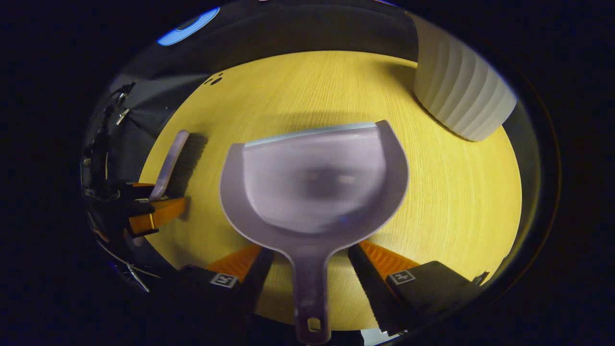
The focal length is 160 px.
The spot at pixel column 421, row 123 lies at roughly seventeen centimetres from the camera.
From the viewpoint of this photo, the spot at pixel column 420, row 166 is fifteen centimetres away.
Compared with the spot at pixel column 325, row 62, the spot at pixel column 240, row 67 is farther from the lens by six centimetres.
The vector from the spot at pixel column 240, row 67 to the spot at pixel column 325, row 62 has a length of twenty-five centimetres.
Out of the spot at pixel column 222, row 263 and the spot at pixel column 425, row 173, the one further from the camera is the spot at pixel column 425, row 173.
The spot at pixel column 427, row 142 is at a depth of sixteen centimetres.
